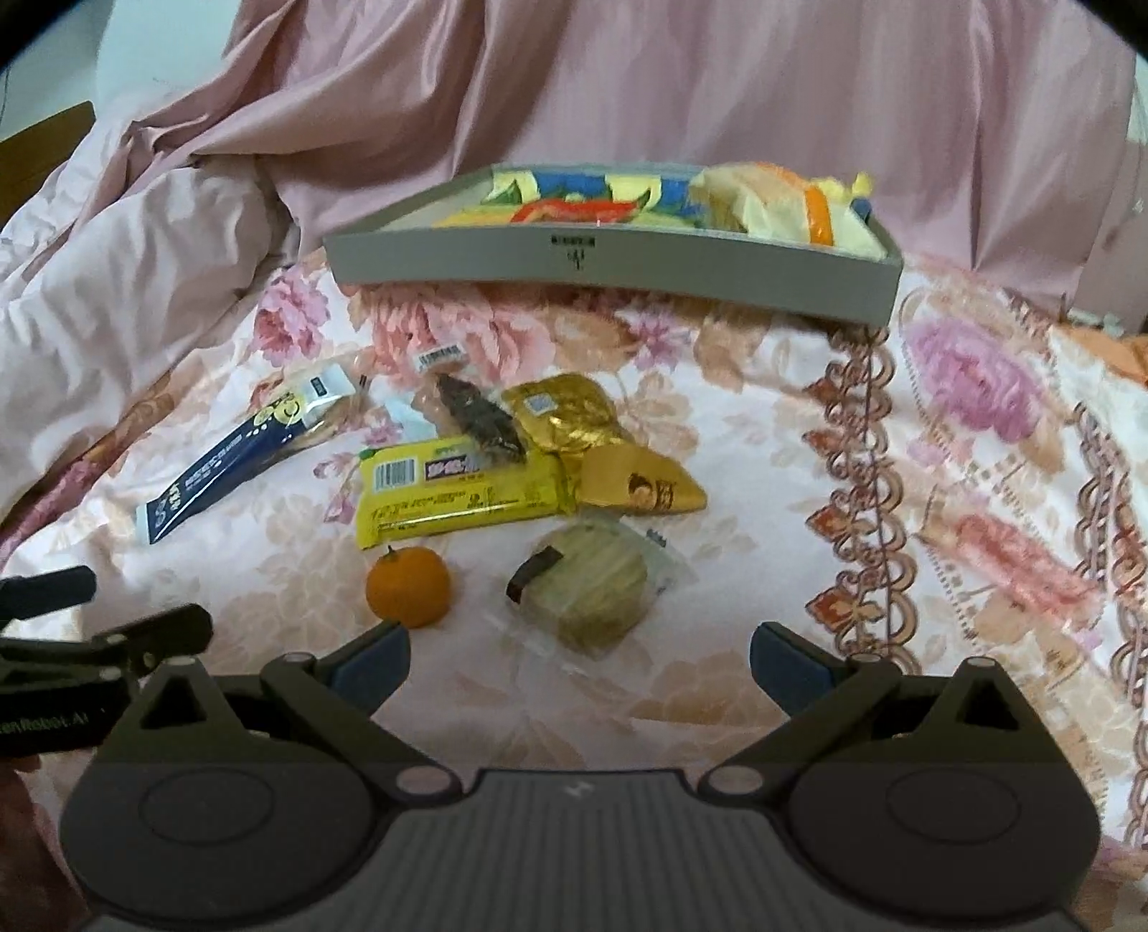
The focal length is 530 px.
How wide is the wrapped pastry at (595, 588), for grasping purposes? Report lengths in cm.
5.1 cm

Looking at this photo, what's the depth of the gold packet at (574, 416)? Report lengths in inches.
10.3 in

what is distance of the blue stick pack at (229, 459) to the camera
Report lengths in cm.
27.2 cm

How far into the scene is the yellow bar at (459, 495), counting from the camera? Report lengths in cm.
24.8 cm

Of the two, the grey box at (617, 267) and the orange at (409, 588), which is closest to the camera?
The orange

